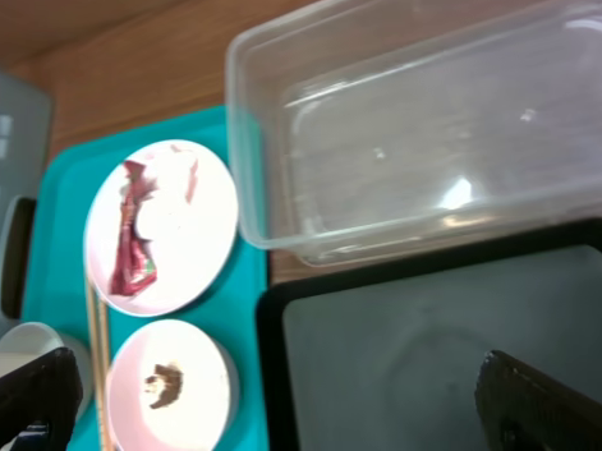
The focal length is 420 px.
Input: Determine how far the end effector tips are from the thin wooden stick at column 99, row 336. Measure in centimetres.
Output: 39.9
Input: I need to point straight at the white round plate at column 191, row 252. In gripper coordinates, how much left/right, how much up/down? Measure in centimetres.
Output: left by 8.7 and down by 13.1
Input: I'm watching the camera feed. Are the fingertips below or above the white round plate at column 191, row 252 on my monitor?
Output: below
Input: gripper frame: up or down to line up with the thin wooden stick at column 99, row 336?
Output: down
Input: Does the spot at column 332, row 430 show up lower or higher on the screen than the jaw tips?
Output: lower
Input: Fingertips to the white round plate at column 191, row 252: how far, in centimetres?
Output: 33.1
